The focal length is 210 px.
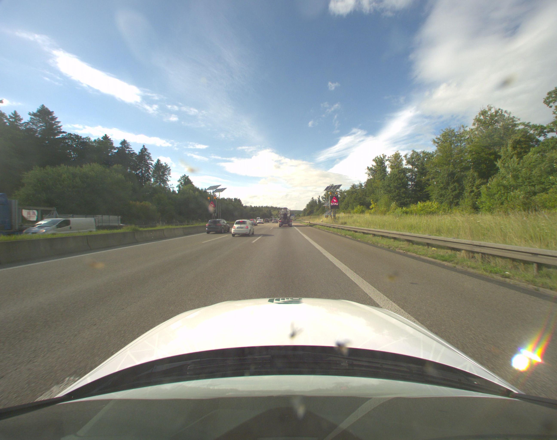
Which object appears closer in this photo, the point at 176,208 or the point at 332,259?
the point at 332,259

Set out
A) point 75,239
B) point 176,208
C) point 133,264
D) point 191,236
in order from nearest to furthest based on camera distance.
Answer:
point 133,264, point 75,239, point 191,236, point 176,208

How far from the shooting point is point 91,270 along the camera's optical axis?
6541 millimetres

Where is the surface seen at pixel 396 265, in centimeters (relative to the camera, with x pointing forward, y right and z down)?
(659, 360, 144)

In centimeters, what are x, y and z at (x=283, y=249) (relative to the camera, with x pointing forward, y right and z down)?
(1023, 4, 149)

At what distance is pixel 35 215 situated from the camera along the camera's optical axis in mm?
18791

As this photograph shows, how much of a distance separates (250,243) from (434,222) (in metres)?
12.2

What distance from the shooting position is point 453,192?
153ft

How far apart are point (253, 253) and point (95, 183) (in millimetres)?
40602

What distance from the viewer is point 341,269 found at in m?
6.10

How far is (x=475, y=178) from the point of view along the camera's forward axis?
4610cm

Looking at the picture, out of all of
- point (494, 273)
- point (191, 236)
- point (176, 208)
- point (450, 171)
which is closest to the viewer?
point (494, 273)

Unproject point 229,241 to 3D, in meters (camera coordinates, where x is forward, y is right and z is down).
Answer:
(14.58, -3.72, 1.57)

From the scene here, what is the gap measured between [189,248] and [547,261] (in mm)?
12792

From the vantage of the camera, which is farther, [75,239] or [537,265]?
[75,239]

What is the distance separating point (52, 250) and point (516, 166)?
57.9 m

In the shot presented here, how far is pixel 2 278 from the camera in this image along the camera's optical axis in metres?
5.79

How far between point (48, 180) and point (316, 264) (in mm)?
42163

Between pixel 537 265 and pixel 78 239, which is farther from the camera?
pixel 78 239

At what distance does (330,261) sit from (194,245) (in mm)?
8594

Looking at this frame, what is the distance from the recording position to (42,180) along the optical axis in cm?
3032

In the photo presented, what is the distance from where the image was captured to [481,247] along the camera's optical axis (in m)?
6.00

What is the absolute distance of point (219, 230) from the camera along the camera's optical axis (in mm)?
21833
